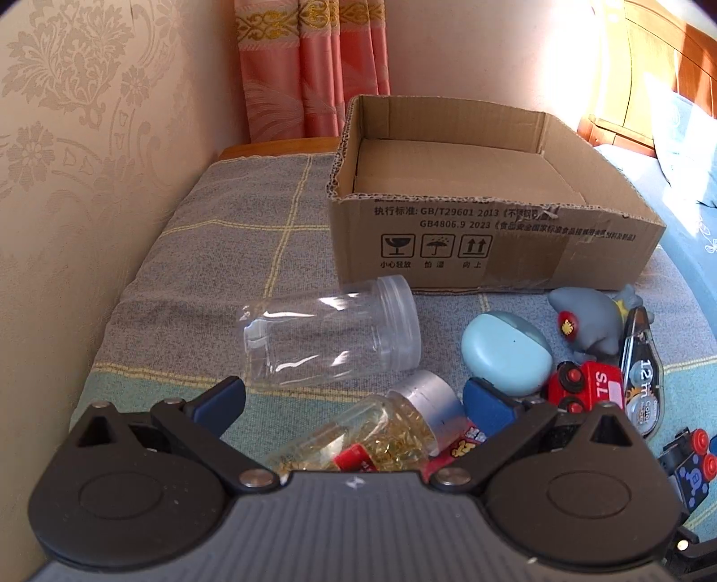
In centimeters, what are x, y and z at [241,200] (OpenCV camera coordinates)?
(-11.3, -10.1, 31.0)

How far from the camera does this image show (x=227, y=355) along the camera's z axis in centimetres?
20.7

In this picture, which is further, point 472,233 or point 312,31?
point 312,31

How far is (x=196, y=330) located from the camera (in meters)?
0.218

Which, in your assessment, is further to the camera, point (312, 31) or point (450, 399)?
point (312, 31)

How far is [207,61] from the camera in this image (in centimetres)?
34.3

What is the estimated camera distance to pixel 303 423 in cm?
17.8

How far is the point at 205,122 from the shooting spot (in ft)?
1.247

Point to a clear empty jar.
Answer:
(332, 331)

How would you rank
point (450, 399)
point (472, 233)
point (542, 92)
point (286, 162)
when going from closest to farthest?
point (450, 399) → point (472, 233) → point (286, 162) → point (542, 92)

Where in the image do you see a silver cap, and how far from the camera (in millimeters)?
(432, 409), 138 millimeters

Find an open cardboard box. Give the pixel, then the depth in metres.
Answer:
(493,233), 0.188 metres

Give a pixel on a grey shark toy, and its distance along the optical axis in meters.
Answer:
(587, 327), 0.163 meters

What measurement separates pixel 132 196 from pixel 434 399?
0.317 m

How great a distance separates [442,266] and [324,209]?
14.2 centimetres

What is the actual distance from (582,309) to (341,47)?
644mm

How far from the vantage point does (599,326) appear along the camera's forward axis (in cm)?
16.1

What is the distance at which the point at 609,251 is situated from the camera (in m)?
0.189

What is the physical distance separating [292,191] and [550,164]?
1.055ft

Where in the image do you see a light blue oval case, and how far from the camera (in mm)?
[507, 354], 176 mm

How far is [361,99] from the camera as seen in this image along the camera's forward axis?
0.339m

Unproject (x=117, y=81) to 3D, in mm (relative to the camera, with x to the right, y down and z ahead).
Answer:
(-220, -203, 198)
